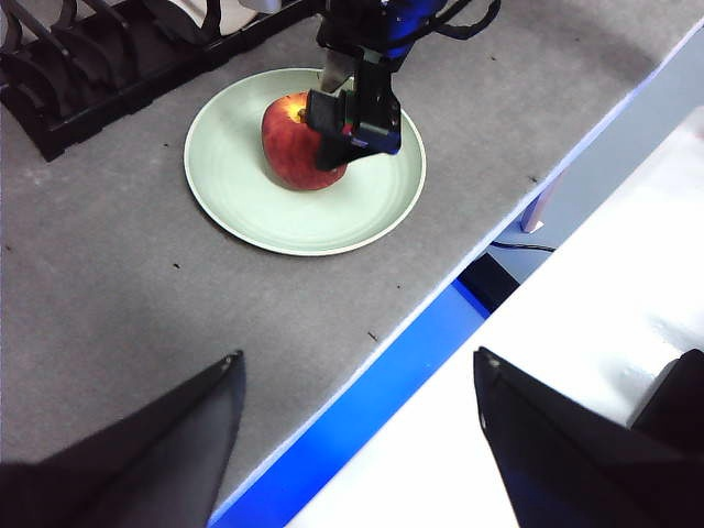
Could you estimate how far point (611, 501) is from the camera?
7.5 cm
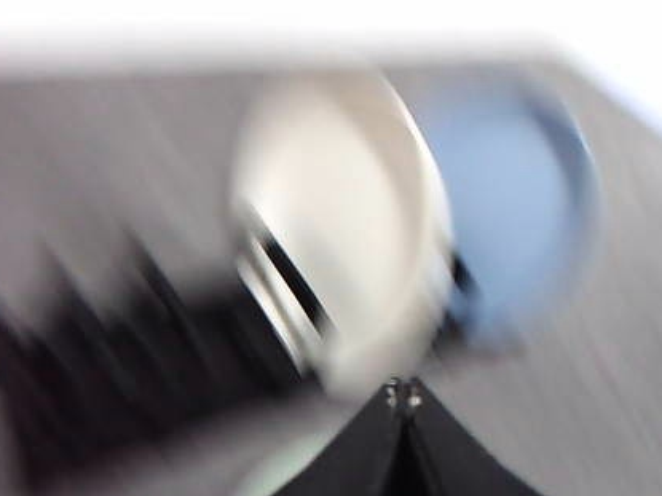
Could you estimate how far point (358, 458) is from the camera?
9.8 cm
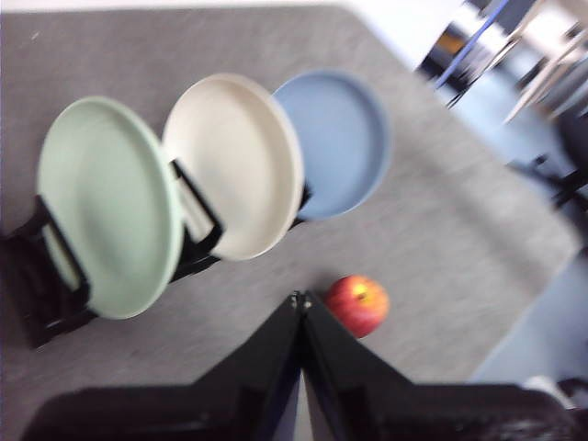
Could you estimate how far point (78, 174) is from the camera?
41.6 cm
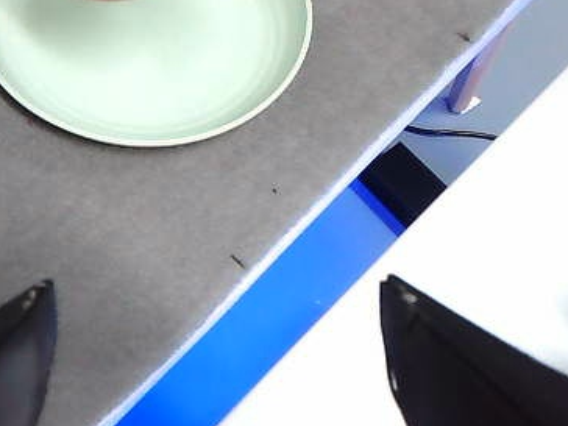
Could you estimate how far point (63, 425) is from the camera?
32.6 cm
